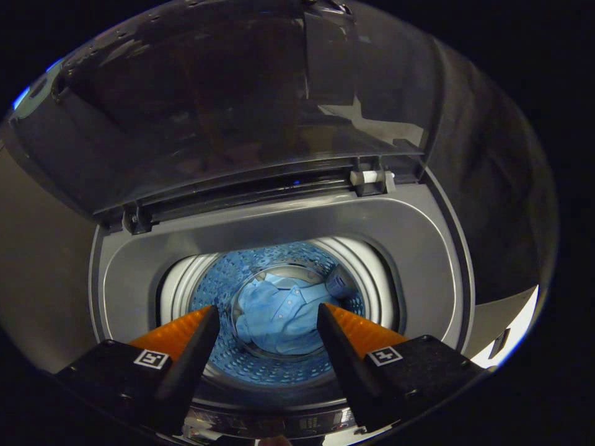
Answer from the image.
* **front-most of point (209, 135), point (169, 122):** Point (169, 122)
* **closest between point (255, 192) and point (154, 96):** Point (154, 96)
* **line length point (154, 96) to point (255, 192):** 0.13 meters
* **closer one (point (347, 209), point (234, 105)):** Point (234, 105)
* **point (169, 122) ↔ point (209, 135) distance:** 0.03 meters
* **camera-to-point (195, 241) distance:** 0.18 meters
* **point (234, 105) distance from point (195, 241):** 0.15 meters
